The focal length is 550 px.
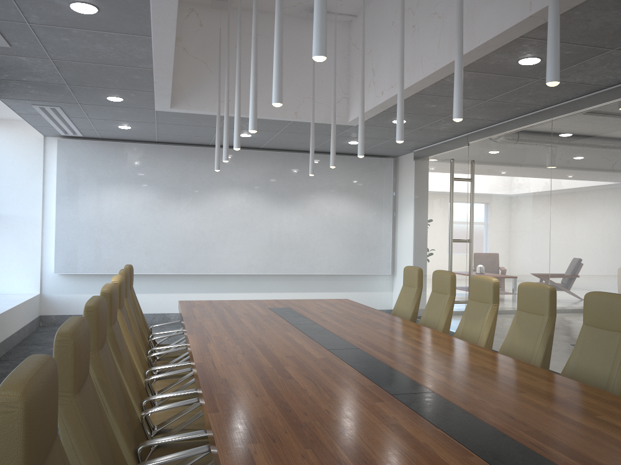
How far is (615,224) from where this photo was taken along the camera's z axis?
611cm

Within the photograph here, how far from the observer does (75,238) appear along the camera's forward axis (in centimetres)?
1008

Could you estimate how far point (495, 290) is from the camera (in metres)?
5.30

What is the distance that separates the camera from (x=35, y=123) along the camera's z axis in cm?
890

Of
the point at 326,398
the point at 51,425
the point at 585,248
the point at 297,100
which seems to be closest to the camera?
the point at 51,425

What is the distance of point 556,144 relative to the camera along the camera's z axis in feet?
23.1

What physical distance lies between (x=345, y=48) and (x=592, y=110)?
3591 mm

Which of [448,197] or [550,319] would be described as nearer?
[550,319]

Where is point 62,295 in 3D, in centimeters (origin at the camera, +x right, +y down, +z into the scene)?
(-460, 117, 1022)

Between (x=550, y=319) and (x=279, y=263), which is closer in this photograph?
(x=550, y=319)

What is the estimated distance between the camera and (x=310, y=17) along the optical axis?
308 inches

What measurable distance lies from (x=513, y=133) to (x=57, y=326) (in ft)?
27.9

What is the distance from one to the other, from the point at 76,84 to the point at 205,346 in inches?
156

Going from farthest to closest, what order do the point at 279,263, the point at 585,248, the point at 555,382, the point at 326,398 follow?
the point at 279,263, the point at 585,248, the point at 555,382, the point at 326,398

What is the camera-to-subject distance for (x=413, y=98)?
22.5 ft

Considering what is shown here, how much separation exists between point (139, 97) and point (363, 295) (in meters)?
6.56

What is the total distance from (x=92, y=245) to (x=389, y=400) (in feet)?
27.8

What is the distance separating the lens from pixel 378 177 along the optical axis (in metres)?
11.6

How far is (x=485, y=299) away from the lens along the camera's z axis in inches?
212

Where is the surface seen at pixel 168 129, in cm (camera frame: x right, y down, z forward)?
(-237, -173, 921)

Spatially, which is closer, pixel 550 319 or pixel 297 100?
pixel 550 319

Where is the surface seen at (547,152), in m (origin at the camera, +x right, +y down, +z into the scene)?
(3.10, -1.05, 7.21)

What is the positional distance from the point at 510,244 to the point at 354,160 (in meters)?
4.41
